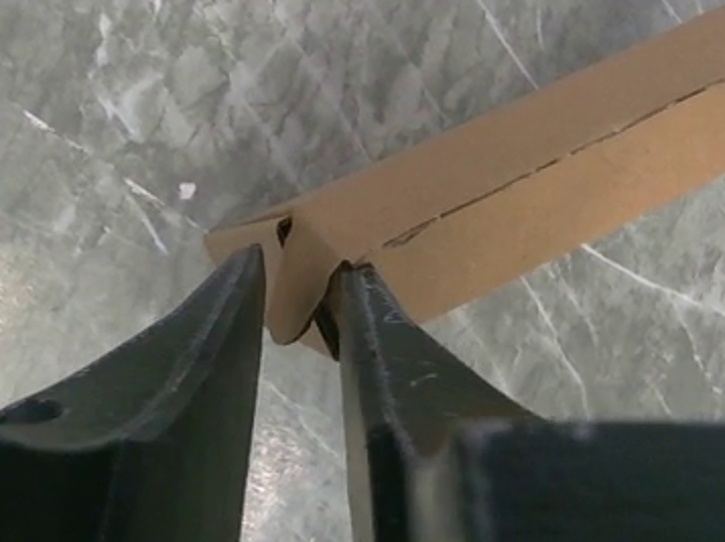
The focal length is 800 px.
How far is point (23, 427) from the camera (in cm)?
7.1
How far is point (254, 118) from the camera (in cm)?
29.3
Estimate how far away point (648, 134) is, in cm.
16.6
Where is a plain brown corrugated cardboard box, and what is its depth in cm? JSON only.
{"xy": [486, 201], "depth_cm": 15.5}
